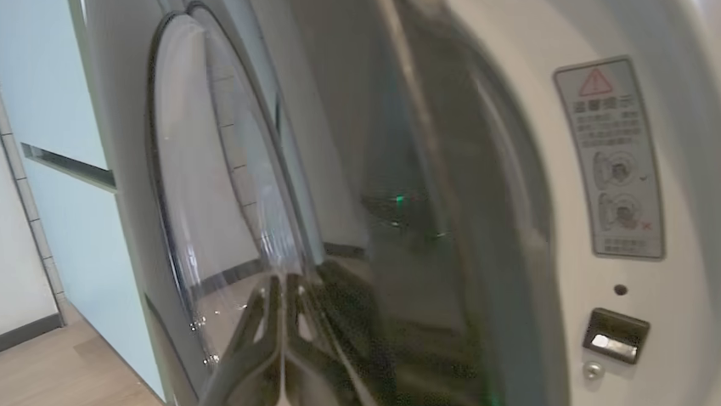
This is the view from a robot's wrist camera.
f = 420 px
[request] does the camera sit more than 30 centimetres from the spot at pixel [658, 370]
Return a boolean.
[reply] false
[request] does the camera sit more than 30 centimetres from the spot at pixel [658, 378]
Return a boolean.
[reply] false
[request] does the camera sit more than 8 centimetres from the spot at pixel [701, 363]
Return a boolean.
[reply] true
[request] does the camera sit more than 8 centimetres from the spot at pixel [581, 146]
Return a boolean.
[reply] true
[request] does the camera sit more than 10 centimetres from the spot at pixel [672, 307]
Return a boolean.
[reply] true
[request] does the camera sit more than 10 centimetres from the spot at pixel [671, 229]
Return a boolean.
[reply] true
